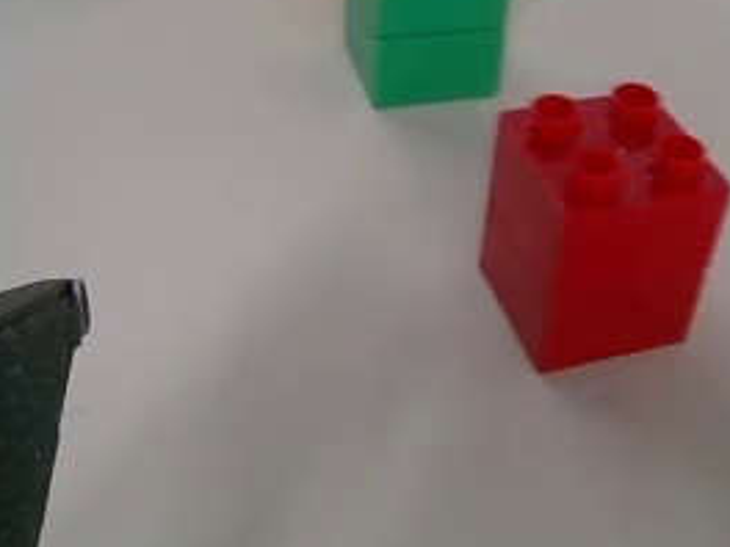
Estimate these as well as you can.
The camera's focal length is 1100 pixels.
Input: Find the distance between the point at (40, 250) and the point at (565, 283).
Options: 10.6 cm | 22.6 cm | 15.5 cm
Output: 10.6 cm
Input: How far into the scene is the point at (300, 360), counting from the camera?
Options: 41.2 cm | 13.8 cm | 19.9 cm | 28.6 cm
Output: 19.9 cm
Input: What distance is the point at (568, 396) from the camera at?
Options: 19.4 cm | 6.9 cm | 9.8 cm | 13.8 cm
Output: 19.4 cm
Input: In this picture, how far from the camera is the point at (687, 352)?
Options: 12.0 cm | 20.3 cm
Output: 20.3 cm
